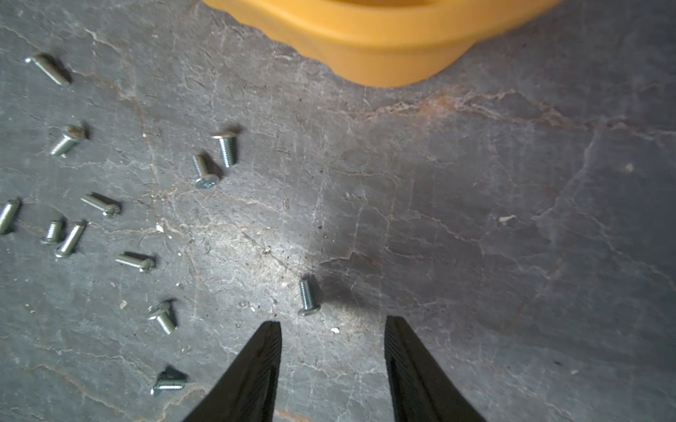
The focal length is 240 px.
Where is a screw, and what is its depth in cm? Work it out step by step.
Location: (64, 249)
Endpoints: (59, 257), (84, 222)
Size in pixels = √((84 − 59)² + (257 − 222)²) = 43 px
Actual size ≈ 2.5 cm
Distance = focal length × actual size ÷ size in pixels = 240 × 2.5 ÷ 43 = 14.0 cm
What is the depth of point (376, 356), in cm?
12.2
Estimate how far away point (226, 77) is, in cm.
11.8
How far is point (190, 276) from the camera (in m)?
0.14
